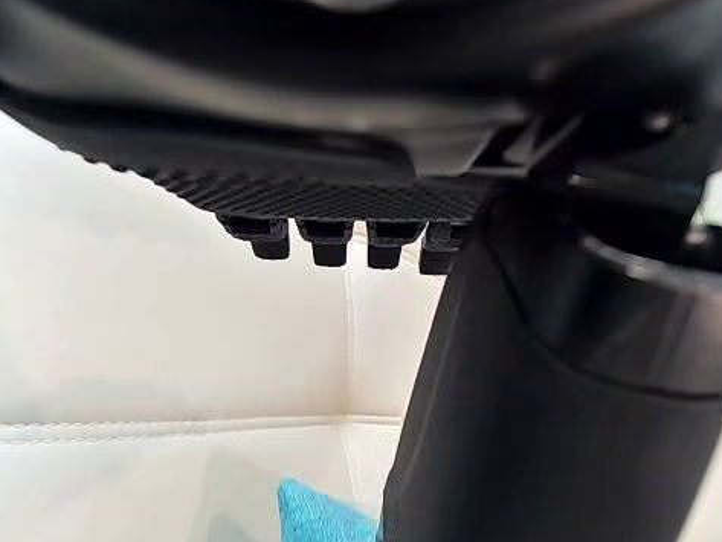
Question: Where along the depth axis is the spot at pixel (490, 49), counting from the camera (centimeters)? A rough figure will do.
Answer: 4 cm

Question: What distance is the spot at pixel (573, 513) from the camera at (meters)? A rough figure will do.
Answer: 0.04 m

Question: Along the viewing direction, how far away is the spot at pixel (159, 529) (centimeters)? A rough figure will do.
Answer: 25 cm

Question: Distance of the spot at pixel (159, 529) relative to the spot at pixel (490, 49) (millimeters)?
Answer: 298 mm

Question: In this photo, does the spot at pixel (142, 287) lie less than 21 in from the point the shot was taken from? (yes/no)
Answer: Yes

